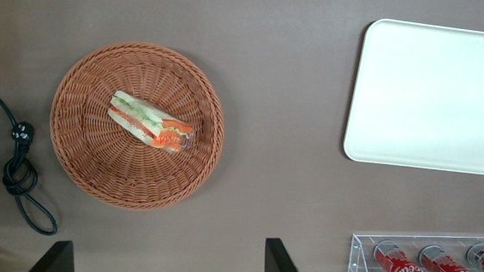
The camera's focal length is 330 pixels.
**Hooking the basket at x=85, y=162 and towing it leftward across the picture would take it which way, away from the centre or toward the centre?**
away from the centre

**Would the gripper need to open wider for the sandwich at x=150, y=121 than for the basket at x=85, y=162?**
no

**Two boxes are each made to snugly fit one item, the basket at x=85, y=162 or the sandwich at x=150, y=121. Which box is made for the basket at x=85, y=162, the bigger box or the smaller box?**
the bigger box

